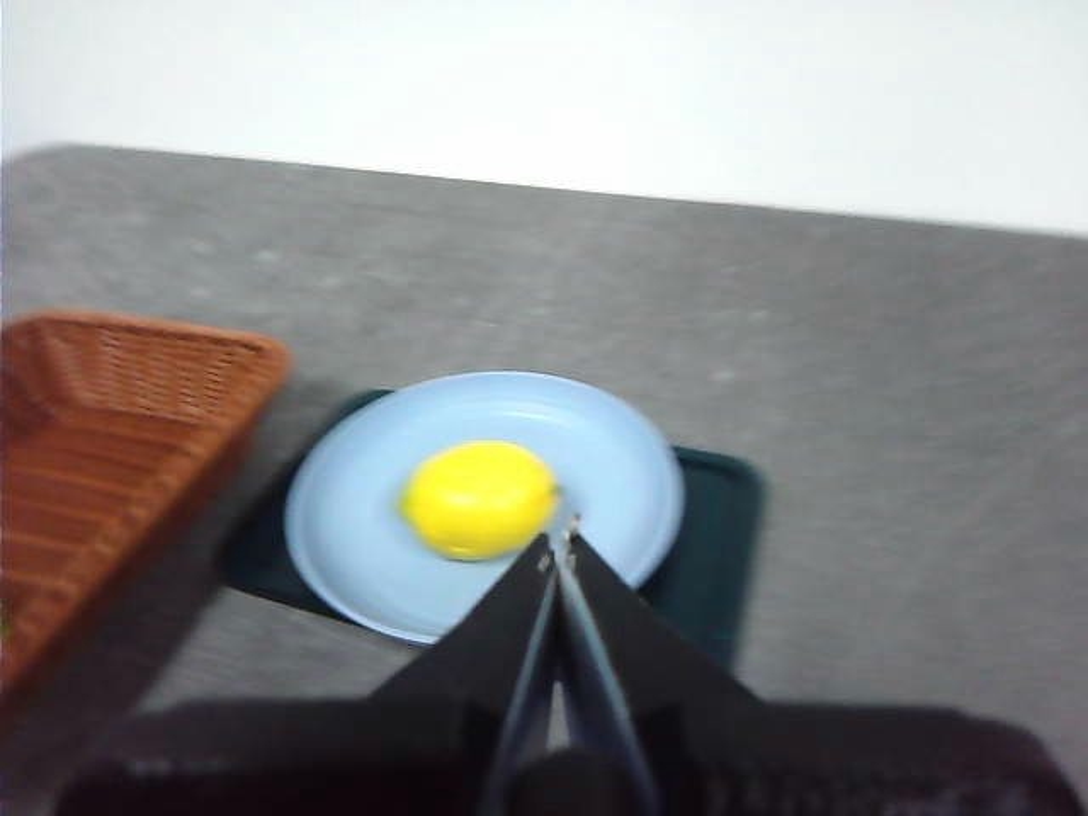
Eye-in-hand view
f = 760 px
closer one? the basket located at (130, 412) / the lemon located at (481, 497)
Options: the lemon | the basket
the lemon
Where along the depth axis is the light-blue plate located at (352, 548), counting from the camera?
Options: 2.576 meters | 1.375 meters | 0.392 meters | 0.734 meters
0.392 meters
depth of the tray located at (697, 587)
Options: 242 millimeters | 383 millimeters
383 millimeters
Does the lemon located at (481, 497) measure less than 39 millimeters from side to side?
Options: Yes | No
No
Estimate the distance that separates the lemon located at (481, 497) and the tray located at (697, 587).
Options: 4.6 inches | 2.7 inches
4.6 inches
